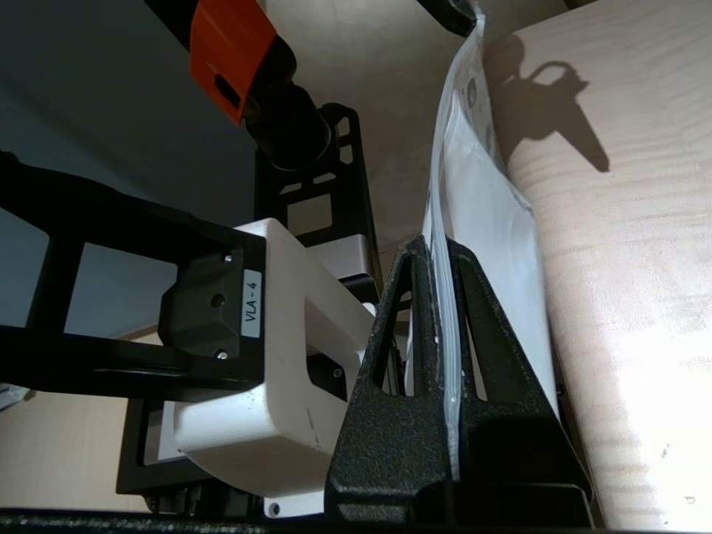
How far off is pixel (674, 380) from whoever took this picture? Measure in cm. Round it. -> around 29 cm
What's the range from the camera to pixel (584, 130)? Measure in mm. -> around 390 mm
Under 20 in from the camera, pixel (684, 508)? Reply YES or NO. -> YES
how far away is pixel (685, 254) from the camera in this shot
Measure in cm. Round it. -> around 32 cm
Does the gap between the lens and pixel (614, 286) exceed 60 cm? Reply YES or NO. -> NO
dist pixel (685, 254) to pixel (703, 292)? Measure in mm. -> around 29 mm
